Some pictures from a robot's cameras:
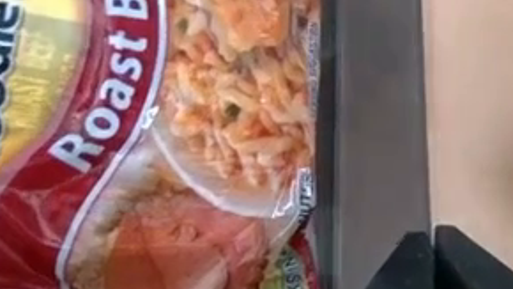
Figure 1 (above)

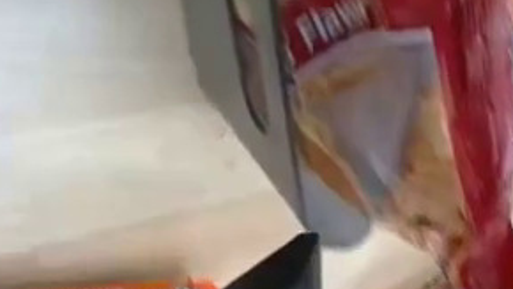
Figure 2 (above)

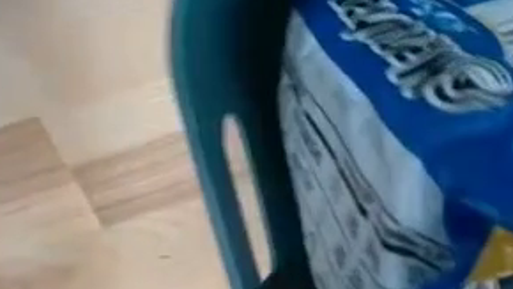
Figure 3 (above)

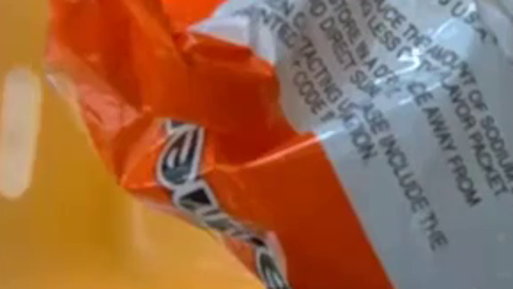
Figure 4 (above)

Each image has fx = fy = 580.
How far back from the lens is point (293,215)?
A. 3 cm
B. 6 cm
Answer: B
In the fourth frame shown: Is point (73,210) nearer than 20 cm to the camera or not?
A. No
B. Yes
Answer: A
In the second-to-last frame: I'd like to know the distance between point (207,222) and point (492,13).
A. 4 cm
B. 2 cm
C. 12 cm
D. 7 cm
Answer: C
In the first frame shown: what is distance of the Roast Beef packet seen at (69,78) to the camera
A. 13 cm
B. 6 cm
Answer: A
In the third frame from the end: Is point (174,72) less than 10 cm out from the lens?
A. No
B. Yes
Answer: A
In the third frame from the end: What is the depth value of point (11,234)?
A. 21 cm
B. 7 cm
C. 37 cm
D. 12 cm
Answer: A
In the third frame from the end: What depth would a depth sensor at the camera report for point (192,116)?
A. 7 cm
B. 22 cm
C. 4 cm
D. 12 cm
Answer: B
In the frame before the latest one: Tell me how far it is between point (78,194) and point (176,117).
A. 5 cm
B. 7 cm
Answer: A
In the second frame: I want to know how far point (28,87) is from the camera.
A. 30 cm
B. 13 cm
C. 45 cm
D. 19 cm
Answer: D
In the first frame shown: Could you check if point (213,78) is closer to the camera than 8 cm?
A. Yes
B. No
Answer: B
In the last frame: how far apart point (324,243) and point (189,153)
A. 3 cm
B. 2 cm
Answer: B
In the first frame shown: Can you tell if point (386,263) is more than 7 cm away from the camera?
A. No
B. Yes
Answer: B
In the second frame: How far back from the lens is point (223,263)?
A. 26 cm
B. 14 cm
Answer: A
